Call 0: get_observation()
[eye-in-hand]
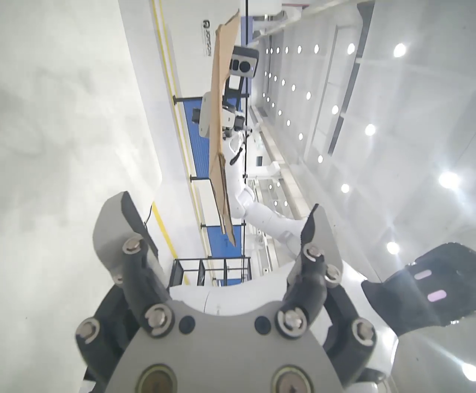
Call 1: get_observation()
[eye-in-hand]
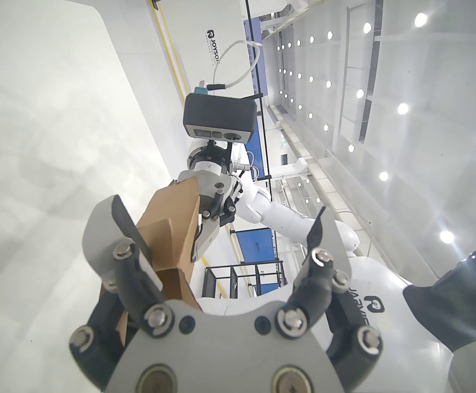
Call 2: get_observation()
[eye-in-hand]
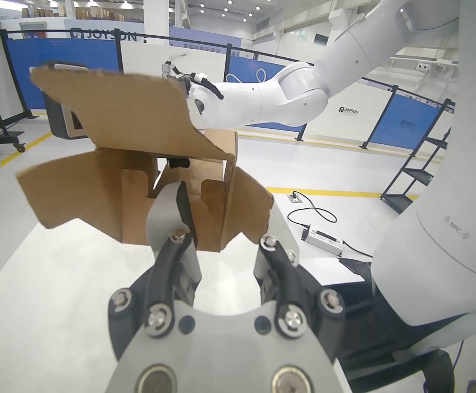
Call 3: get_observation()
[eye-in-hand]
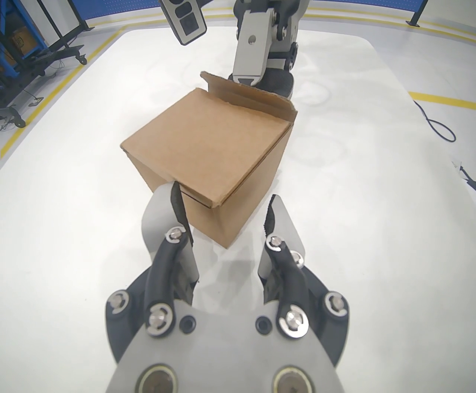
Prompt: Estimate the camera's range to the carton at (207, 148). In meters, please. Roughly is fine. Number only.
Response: 0.1

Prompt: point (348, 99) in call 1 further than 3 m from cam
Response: Yep

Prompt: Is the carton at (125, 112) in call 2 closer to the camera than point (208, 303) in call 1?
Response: Yep

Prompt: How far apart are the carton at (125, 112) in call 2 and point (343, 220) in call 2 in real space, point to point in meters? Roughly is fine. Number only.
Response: 1.9

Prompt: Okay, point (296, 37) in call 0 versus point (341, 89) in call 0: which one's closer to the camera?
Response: point (341, 89) in call 0

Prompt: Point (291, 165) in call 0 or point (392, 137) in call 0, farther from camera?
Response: point (291, 165) in call 0

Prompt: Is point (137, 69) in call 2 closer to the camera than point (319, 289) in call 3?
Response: Nope

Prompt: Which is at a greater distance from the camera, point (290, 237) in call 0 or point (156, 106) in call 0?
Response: point (156, 106) in call 0

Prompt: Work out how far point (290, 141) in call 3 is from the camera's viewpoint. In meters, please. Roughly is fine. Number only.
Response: 0.2

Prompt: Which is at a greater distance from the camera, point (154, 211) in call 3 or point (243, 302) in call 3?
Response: point (243, 302) in call 3

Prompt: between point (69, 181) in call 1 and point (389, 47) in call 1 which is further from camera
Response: point (389, 47) in call 1

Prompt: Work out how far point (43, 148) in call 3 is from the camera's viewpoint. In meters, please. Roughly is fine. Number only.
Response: 0.2

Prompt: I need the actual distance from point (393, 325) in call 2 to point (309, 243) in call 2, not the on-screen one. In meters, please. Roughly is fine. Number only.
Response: 0.8

